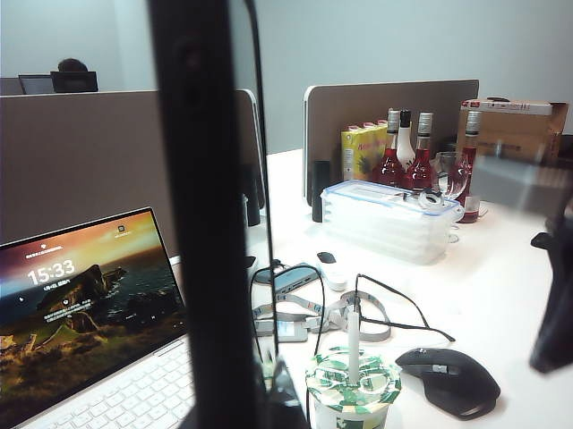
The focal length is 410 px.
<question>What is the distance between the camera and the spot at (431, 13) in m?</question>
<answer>2.06 m</answer>
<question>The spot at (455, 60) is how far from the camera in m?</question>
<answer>2.05 m</answer>
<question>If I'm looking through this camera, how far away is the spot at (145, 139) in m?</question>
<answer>0.71 m</answer>
